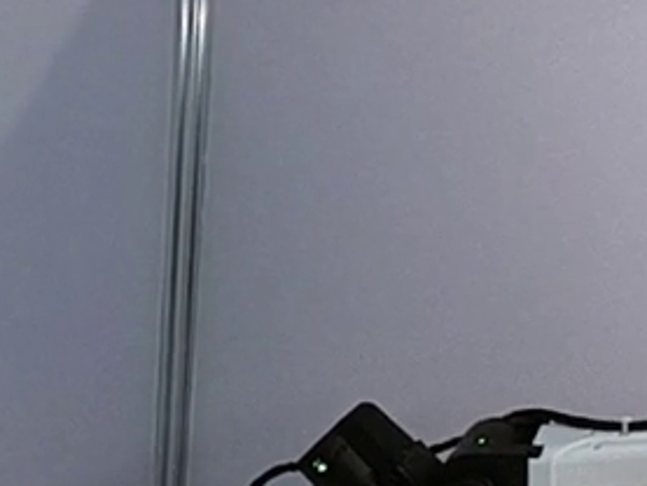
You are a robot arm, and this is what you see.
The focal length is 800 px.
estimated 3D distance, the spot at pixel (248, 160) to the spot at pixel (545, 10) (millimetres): 370
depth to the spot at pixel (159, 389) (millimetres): 969
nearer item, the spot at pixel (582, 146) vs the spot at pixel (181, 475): spot at pixel (582, 146)
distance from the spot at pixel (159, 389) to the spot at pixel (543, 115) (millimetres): 561
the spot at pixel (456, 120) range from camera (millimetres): 768
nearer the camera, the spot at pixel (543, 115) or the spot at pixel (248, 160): spot at pixel (543, 115)
